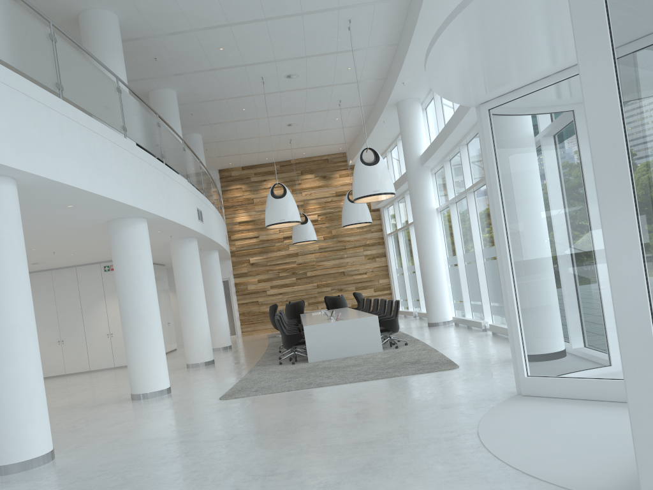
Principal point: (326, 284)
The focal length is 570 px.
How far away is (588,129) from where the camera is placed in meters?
3.16

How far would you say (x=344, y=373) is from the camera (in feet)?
30.2

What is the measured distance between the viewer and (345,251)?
22511 millimetres

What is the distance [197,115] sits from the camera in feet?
51.6

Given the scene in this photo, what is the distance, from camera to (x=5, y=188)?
6005 millimetres

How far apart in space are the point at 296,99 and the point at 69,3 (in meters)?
7.09

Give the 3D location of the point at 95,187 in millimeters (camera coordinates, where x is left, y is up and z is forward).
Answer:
(3069, 1278, 7508)

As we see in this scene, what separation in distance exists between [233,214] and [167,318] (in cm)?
516

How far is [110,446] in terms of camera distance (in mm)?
6377

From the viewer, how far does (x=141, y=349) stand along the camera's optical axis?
9.58 meters

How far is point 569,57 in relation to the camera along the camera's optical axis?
196 inches

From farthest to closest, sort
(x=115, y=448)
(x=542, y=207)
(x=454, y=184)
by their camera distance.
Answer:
1. (x=454, y=184)
2. (x=115, y=448)
3. (x=542, y=207)

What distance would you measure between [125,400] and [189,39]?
7055mm

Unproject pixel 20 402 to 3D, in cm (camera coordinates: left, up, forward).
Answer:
(317, -123, 586)

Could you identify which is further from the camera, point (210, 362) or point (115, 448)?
point (210, 362)

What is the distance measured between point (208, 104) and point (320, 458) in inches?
486

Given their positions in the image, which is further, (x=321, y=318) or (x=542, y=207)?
(x=321, y=318)

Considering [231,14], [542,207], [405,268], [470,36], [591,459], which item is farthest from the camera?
[405,268]

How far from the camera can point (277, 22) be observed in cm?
1106

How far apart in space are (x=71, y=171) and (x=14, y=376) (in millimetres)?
2559

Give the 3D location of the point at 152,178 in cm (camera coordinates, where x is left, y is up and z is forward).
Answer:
(303, 184, 981)

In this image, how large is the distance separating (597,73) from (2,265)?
568 cm

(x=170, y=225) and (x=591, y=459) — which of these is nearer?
(x=591, y=459)
